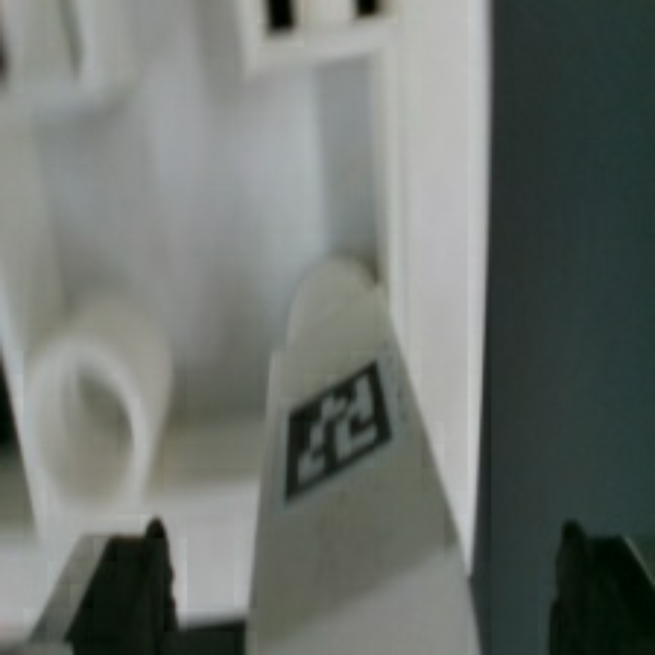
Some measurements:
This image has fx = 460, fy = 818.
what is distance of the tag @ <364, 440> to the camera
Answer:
The camera is 8.5 cm from the tag @ <364, 440>.
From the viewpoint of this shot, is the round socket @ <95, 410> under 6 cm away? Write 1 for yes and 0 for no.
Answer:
0
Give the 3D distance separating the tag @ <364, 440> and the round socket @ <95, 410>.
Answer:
Looks like 9.7 cm.
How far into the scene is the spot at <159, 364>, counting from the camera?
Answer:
I'd say 13.5 cm.
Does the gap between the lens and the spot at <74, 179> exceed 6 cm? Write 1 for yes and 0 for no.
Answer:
1
